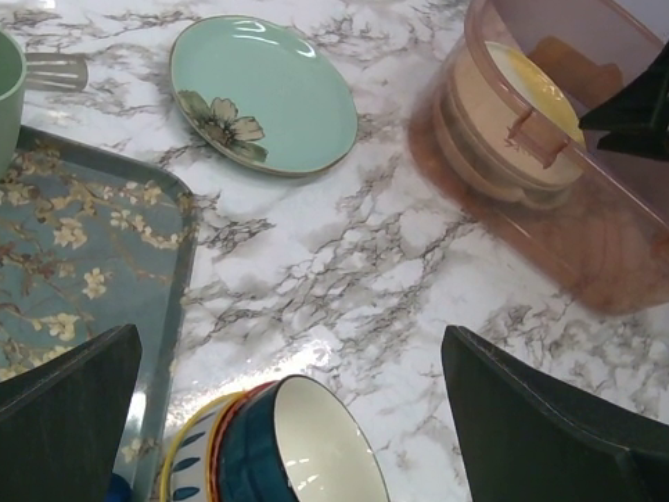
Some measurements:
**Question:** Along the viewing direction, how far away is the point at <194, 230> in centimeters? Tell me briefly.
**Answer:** I'd say 44.5 cm.

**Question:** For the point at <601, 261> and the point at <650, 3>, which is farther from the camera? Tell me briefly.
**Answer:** I'd go with the point at <650, 3>.

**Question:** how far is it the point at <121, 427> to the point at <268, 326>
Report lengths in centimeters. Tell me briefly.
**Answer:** They're about 31.9 cm apart.

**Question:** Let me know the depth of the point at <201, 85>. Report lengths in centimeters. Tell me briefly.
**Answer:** The depth is 52.8 cm.

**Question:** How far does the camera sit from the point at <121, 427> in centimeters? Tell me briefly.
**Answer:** The camera is 13.4 cm from the point at <121, 427>.

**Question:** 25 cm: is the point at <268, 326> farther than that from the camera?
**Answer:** Yep.

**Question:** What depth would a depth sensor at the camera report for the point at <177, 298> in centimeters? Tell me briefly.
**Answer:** 41.7 cm, roughly.

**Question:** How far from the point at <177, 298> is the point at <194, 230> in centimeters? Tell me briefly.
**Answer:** approx 6.1 cm

